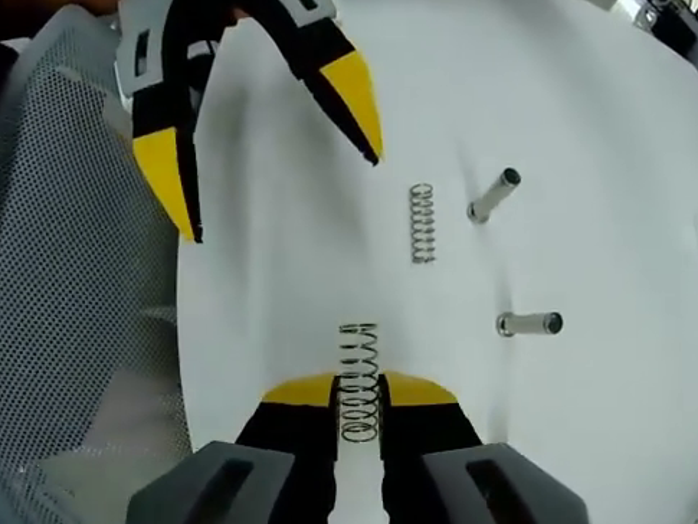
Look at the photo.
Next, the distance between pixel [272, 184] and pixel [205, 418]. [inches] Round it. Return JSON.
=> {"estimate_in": 7}
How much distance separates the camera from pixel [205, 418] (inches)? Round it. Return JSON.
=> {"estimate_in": 7}
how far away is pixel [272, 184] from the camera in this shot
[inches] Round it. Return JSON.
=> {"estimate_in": 8}
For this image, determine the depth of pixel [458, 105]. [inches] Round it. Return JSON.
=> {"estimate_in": 9}
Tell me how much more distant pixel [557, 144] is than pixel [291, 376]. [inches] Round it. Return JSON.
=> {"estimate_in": 1}
